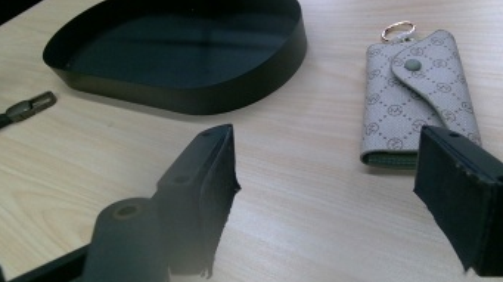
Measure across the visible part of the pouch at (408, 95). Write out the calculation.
Actual size ~ 6.2 cm
Edge pixels: (367, 93), (471, 99)
Apparent size = sqrt((471 - 367)**2 + (99 - 93)**2) = 104 px
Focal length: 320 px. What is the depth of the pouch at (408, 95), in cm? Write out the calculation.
Distance = focal length * actual size / apparent size = 320 * 6.2 / 104 = 19.1 cm
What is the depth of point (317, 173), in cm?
20.1
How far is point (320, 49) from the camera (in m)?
0.285
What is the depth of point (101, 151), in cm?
25.4
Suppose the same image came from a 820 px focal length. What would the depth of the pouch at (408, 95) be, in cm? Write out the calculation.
Distance = focal length * actual size / apparent size = 820 * 6.2 / 104 = 48.9 cm
